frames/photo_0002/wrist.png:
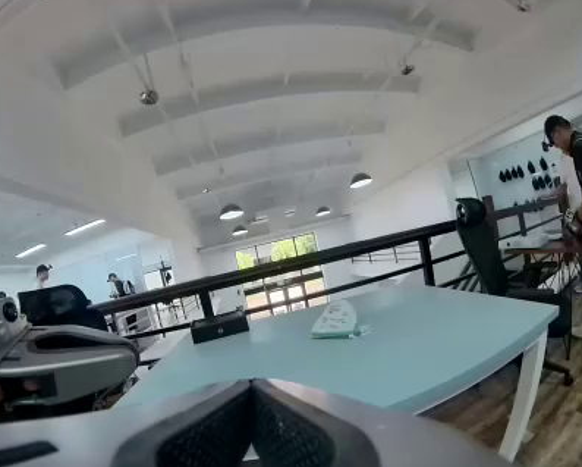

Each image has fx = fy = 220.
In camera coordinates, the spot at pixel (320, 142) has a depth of 5.58 m.
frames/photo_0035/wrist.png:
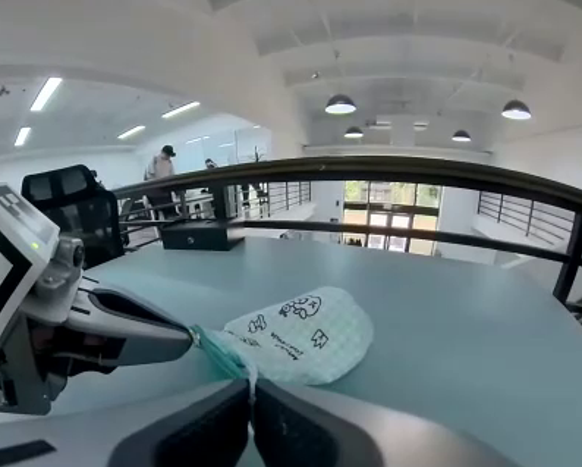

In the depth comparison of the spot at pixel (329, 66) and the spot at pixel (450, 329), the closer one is the spot at pixel (450, 329).
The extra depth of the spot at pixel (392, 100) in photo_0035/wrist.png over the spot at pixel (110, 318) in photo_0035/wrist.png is 5.20 m.
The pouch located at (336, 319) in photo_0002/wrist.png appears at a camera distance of 0.72 m.
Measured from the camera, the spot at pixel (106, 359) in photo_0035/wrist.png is 0.10 m away.
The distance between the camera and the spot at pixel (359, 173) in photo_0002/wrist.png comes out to 5.36 m.
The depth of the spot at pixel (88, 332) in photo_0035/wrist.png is 0.09 m.
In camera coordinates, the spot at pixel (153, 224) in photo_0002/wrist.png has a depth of 4.21 m.
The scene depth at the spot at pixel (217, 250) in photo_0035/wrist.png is 0.64 m.
